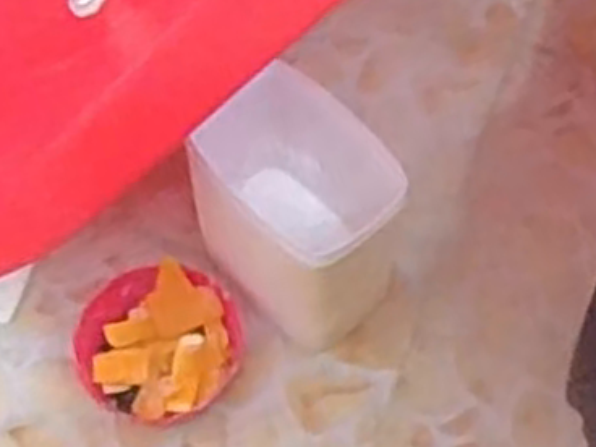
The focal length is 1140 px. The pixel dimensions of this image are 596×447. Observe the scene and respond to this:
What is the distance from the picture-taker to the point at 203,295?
0.862 meters

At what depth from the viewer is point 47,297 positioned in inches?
35.22

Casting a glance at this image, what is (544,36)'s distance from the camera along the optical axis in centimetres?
100.1

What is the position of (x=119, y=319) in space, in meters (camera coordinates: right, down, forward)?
(-0.129, 0.069, 0.857)

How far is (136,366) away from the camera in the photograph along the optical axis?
33.36 inches

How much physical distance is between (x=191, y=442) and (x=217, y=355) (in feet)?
0.209

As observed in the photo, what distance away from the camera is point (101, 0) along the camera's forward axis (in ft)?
3.127

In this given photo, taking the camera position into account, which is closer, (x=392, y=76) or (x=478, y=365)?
(x=478, y=365)

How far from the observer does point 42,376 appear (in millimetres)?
867

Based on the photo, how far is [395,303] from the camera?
0.885m

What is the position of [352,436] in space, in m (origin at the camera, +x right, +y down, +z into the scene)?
(0.041, 0.154, 0.843)

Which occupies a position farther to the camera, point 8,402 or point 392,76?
point 392,76

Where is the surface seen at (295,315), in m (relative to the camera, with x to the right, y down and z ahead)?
(-0.001, 0.067, 0.857)

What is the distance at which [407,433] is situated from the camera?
33.18 inches

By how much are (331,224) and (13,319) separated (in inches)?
9.78

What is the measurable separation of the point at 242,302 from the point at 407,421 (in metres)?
0.152

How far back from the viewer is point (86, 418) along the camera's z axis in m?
0.851

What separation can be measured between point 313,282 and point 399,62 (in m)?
0.260

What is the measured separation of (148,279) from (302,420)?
0.153 m

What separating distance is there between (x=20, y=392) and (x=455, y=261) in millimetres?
347
